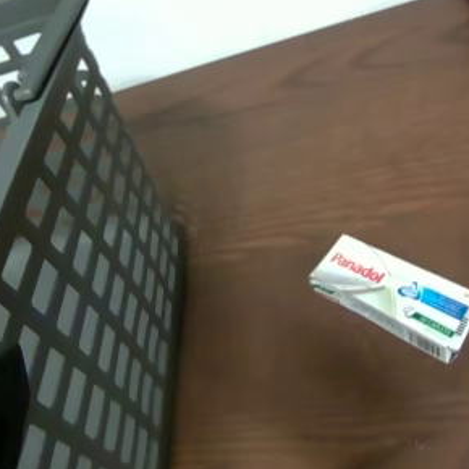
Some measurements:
Does the white Panadol box at (401, 296) span less than 8 cm in width? Reply YES or NO.
=> YES
Should the white Panadol box at (401, 296) be moved right or left so that it lands in the horizontal middle of the photo?
=> Left
